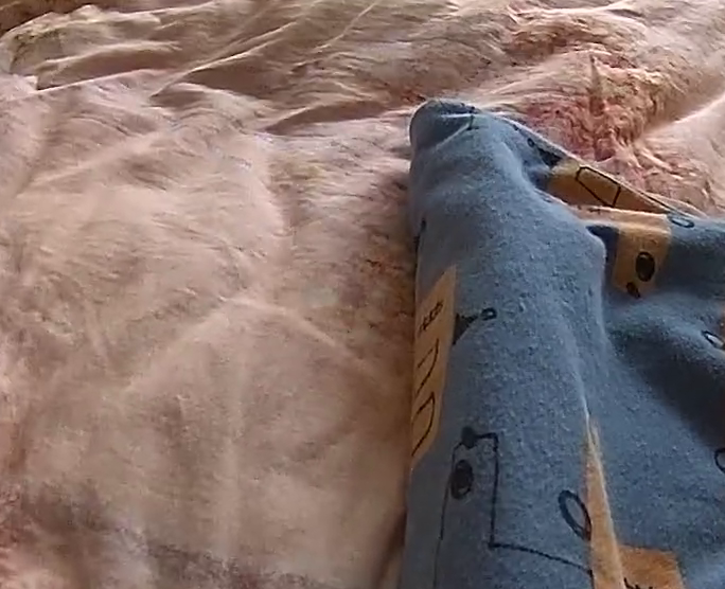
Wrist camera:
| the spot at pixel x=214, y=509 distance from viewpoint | 180mm |
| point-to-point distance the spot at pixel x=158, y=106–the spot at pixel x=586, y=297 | 212mm |
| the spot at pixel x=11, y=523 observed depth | 171mm |
